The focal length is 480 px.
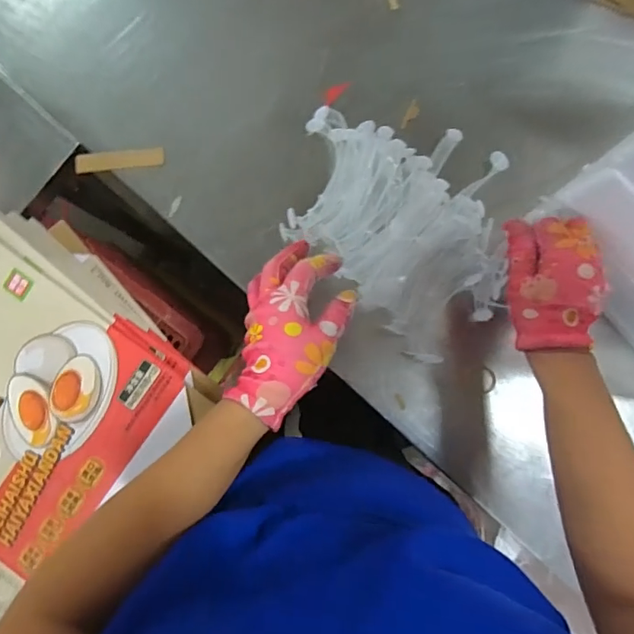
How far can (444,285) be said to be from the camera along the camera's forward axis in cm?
54.1

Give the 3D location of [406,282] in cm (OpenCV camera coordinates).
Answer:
(9.1, -3.4, 53.2)

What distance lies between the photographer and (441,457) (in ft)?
1.800

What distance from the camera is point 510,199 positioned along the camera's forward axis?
59.0cm

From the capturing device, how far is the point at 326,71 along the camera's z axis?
566 mm

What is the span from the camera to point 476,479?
55.0 centimetres

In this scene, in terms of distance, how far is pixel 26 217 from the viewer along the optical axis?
1.745 feet

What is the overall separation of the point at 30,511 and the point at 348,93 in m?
0.564

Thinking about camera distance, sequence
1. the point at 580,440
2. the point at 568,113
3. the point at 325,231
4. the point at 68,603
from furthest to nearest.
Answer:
the point at 568,113 > the point at 325,231 > the point at 580,440 > the point at 68,603

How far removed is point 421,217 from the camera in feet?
1.716

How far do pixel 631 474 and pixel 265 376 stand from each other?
0.940 feet

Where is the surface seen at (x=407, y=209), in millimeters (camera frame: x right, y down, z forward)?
(90, -109, 524)

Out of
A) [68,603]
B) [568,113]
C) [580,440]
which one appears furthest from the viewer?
[568,113]

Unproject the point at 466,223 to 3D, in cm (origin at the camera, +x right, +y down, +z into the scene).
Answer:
(15.0, -9.4, 52.8)

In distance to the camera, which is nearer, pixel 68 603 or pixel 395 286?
pixel 68 603

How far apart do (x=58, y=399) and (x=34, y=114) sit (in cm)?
35.1

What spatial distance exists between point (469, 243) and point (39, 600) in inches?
19.55

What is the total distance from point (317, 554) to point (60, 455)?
0.980 feet

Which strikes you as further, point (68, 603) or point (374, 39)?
point (374, 39)

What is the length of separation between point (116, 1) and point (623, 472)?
2.340 feet

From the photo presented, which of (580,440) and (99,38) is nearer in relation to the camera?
(580,440)

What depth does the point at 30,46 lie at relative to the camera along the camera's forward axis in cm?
57.2

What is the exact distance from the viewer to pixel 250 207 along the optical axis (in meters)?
0.570
